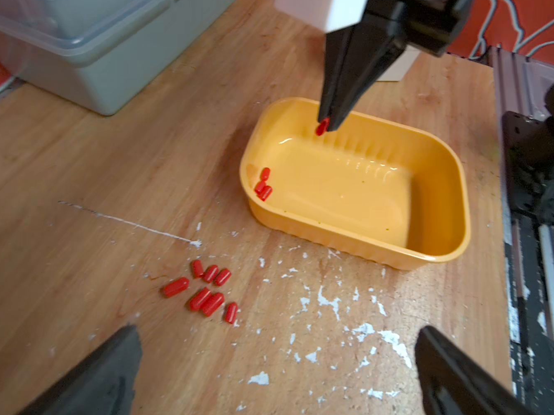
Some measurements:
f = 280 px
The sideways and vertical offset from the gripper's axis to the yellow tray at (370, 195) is 12.9 cm right and 9.5 cm down.
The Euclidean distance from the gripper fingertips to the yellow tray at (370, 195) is 30.6 cm.
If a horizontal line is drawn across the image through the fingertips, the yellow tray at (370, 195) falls above it.
